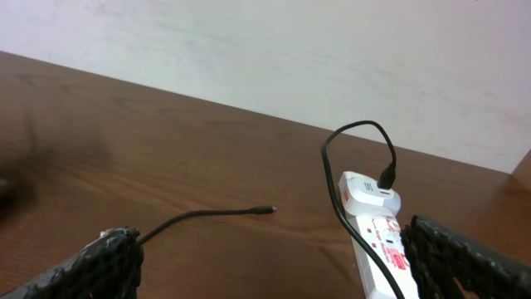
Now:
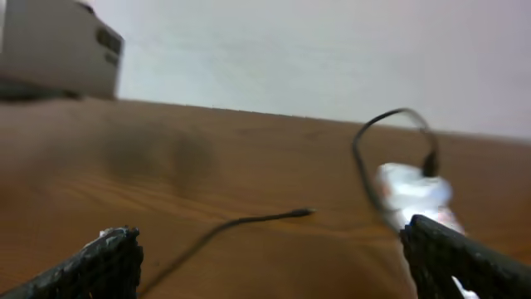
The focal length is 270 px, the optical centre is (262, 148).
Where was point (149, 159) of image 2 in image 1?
[109, 138]
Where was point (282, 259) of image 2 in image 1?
[239, 255]
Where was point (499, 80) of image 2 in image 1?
[451, 107]
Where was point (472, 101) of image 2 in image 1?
[428, 123]
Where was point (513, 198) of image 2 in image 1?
[450, 214]
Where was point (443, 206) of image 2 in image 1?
[391, 216]
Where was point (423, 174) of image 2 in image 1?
[378, 185]
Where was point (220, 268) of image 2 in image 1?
[174, 260]
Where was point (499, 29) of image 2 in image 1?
[457, 62]
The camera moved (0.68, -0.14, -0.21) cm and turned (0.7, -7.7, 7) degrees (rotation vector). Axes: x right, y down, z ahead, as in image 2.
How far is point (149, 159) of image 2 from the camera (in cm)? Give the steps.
Same point in image 1: (109, 138)
Lens distortion: small
Without the rotation = (109, 138) rotated by (-0.7, 7.7, -7) degrees = (154, 157)
Shift in x = 154 - 149 = 5 px, too small to triangulate
Depth ~ 44.2 cm
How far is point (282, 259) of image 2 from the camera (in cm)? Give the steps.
Same point in image 1: (239, 255)
Lens distortion: small
Without the rotation = (239, 255) rotated by (-0.7, 7.7, -7) degrees = (289, 259)
Shift in x = 289 - 282 = 7 px, too small to triangulate
Depth ~ 28.3 cm
